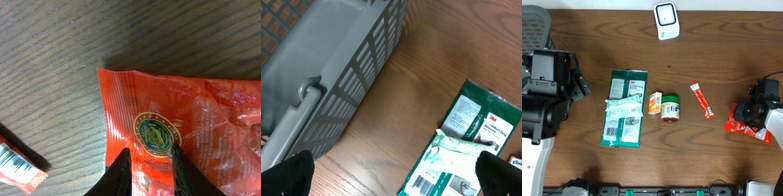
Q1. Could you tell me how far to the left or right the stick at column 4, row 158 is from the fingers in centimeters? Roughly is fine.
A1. left by 10cm

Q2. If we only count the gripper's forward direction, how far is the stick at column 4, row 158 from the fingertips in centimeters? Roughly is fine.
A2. 2cm

